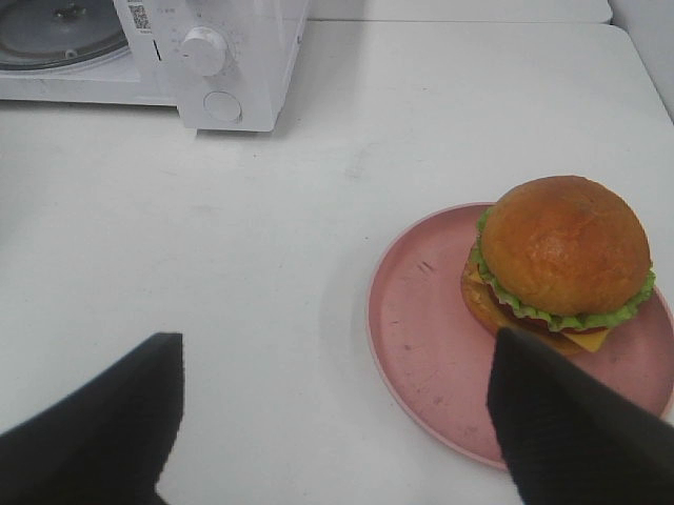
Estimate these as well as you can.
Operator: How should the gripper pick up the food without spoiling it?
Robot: Grip gently from the sides, keeping it level.
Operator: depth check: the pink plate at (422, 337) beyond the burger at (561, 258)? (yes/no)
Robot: yes
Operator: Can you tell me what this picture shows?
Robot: A burger sits on a pink plate on a white surface, with a white device with a knob behind it and two dark gripper fingers in the foreground.
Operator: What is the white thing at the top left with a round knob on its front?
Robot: It looks like a white appliance or scale-like device with a dark, round top.
